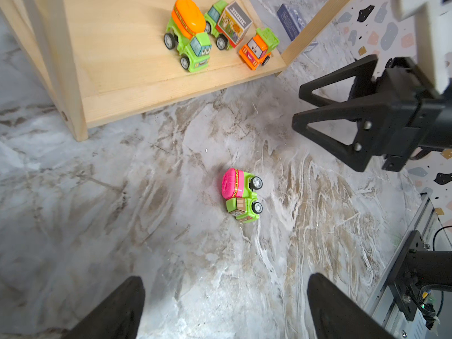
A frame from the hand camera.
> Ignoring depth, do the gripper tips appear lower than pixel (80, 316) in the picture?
No.
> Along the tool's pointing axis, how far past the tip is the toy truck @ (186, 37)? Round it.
0.16 metres from the fingertips.
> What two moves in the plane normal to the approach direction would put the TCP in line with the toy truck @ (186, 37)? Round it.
Correction is 0.04 metres left and 0.12 metres up.
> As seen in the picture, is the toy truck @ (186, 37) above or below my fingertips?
In the picture, the toy truck @ (186, 37) is above the fingertips.
